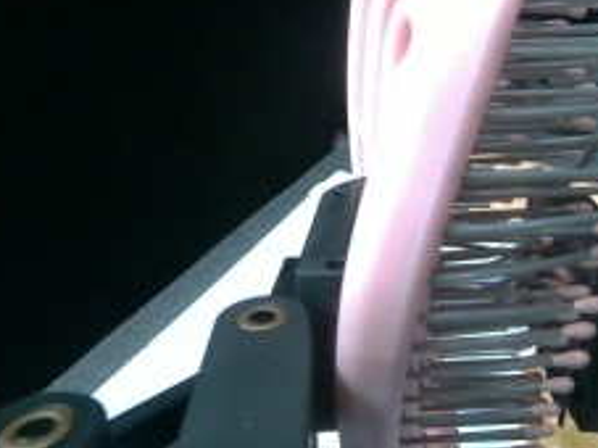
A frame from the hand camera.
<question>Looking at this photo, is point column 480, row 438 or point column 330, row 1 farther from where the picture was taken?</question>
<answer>Point column 330, row 1</answer>
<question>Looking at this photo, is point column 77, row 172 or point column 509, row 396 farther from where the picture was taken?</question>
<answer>Point column 77, row 172</answer>
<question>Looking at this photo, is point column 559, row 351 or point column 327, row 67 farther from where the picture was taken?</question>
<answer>Point column 327, row 67</answer>
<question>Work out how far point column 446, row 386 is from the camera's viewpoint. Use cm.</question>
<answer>Approx. 7.7 cm</answer>
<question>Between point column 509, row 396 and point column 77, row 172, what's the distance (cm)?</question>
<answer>Approx. 110.8 cm</answer>
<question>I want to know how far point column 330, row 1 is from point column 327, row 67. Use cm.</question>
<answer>Approx. 15.2 cm</answer>
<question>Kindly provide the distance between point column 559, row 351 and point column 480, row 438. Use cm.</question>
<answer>Approx. 1.7 cm</answer>
